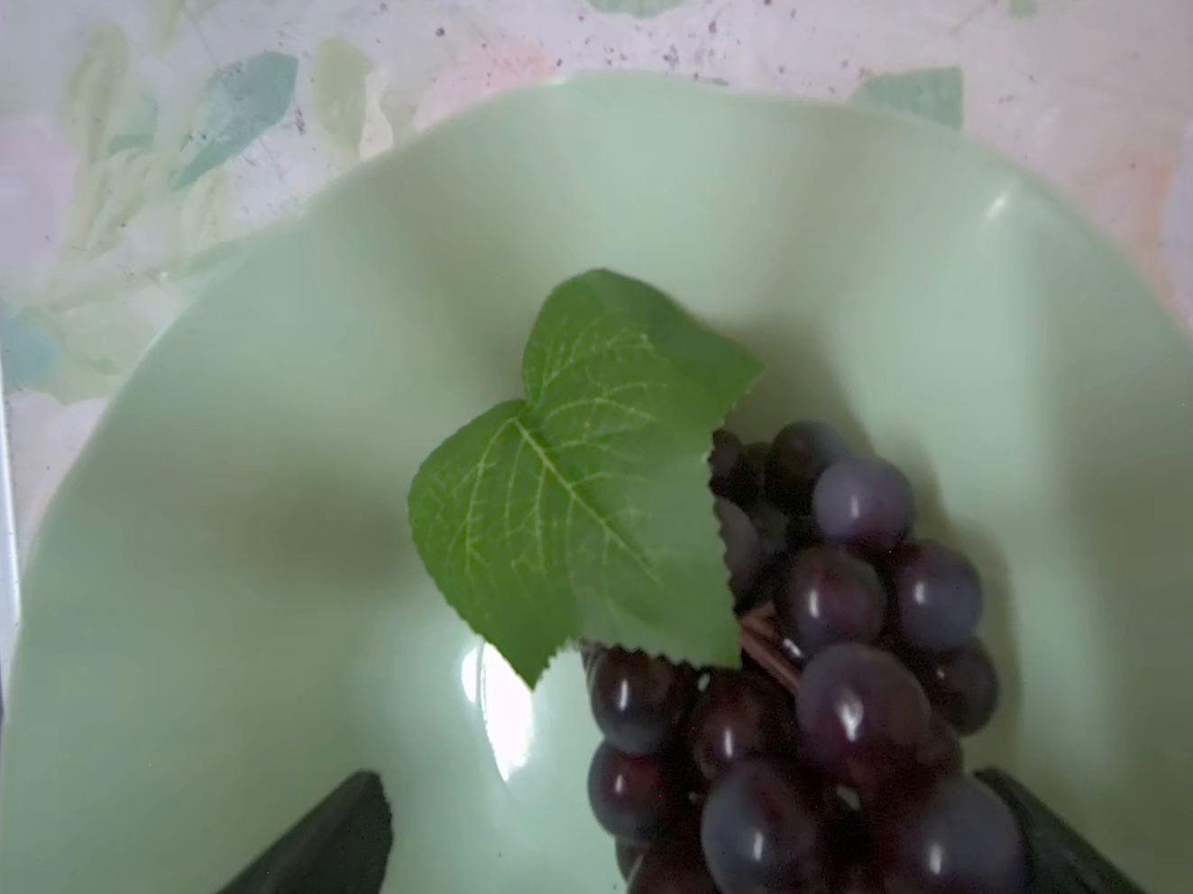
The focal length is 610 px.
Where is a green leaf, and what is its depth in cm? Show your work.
Pixel: (923, 92)
Edges: (872, 78), (962, 99)
Size in the image = √((962 - 872)² + (99 - 78)²) = 92 px
Real size ≈ 2.3 cm
Depth = focal length · real size / size in the image = 610 · 2.3 / 92 = 15.2 cm
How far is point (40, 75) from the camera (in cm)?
18.1
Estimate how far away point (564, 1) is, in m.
0.164
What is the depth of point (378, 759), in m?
0.148
